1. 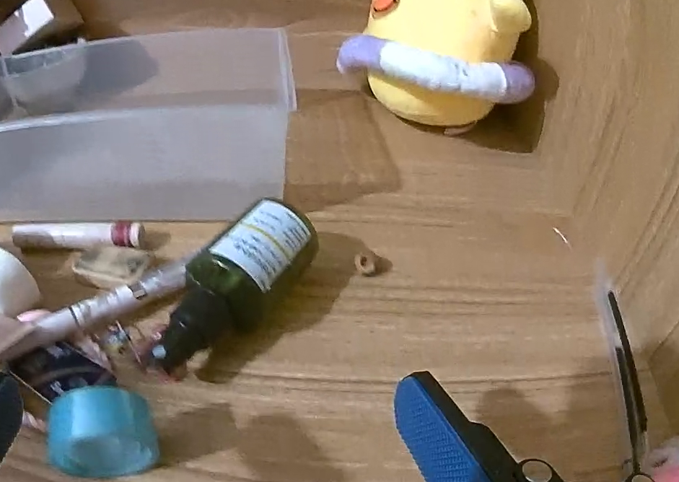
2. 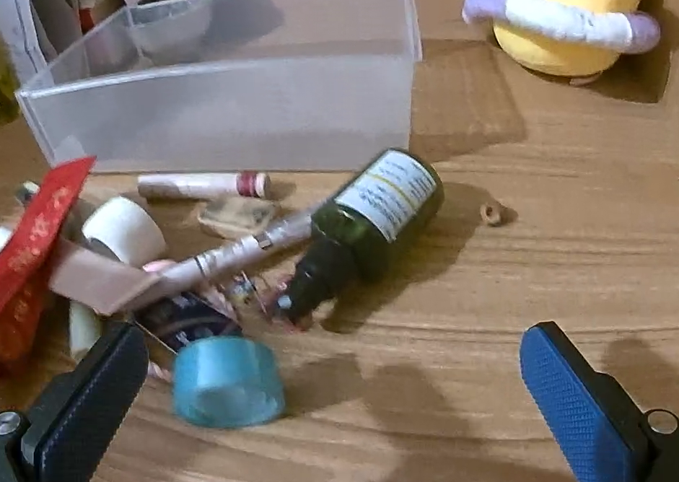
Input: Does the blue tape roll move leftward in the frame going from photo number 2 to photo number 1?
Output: yes
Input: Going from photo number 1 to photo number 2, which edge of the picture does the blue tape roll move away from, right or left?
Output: left
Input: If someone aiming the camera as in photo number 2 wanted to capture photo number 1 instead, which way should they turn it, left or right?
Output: right
